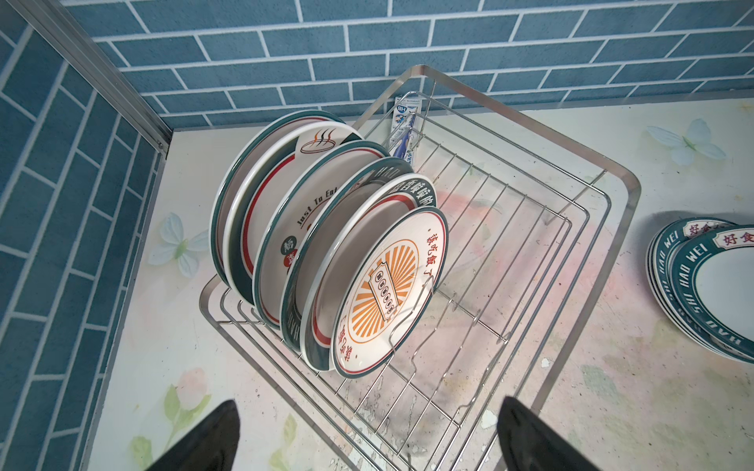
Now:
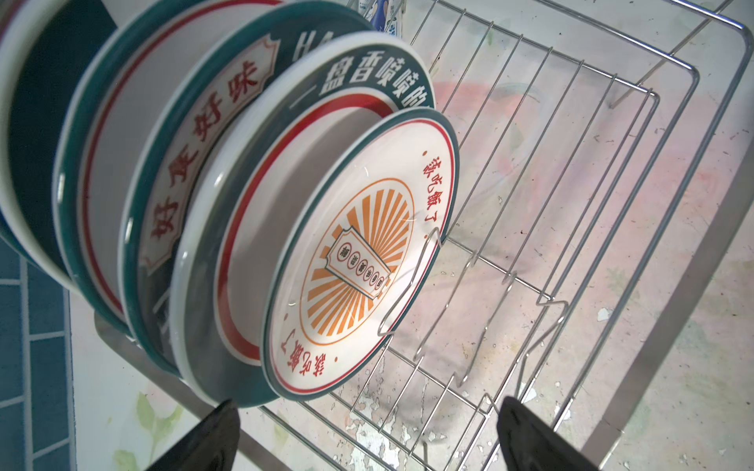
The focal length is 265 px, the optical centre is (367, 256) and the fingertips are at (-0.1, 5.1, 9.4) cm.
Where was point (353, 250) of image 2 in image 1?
[383, 277]
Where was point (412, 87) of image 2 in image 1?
[426, 195]
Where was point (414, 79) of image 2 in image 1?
[427, 192]
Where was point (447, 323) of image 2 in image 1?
[433, 355]
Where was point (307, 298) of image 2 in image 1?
[357, 295]
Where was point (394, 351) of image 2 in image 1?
[393, 368]
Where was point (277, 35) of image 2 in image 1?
[375, 169]
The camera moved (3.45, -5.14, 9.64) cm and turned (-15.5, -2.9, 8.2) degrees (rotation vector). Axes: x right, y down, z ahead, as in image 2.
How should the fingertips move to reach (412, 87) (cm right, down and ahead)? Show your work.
Match in image 1: (426, 195)
Lens distortion: small
Corrected for the turn = (426, 195) rotated by (15.5, 2.9, -8.2) degrees = (432, 101)
Parallax in x = 432 − 412 = 20 px
Pixels from centre = 432 − 367 = 65 px
Depth = (focal length × move right − pixels from centre × move ahead) / parallax = (265 × 3.45 − 65 × 9.64) / 20 = (914.25 − 626.6) / 20 = 287.65 / 20 = 14.4 cm
Right of the camera ≈ 2.5 cm
Down from the camera ≈ -8.7 cm
From the fingertips = (right, down, depth) − fingertips = (2.5, -8.7, 14.4) − (-0.1, 5.1, 9.4) = (2.6, -13.8, 5.0) cm
Between the fingers? no
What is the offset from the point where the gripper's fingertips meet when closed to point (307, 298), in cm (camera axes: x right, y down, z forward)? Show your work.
Match in image 1: (357, 295)
Lens distortion: small
Corrected for the turn = (357, 295) rotated by (15.5, 2.9, -8.2) degrees = (371, 223)
Parallax in y = 223 − 298 = -75 px
Pixels from centre = 223 − 256 = -33 px
Depth = (focal length × move down − pixels from centre × move ahead) / parallax = (265 × (-5.14) − (-33) × 9.64) / (-75) = (-1362.1 − (-318.12)) / (-75) = -1043.98 / (-75) = 13.9 cm
Right of the camera ≈ -3.1 cm
Down from the camera ≈ 2.0 cm
From the fingertips = (right, down, depth) − fingertips = (-3.1, 2.0, 13.9) − (-0.1, 5.1, 9.4) = (-3.0, -3.1, 4.5) cm
Between the fingers? no
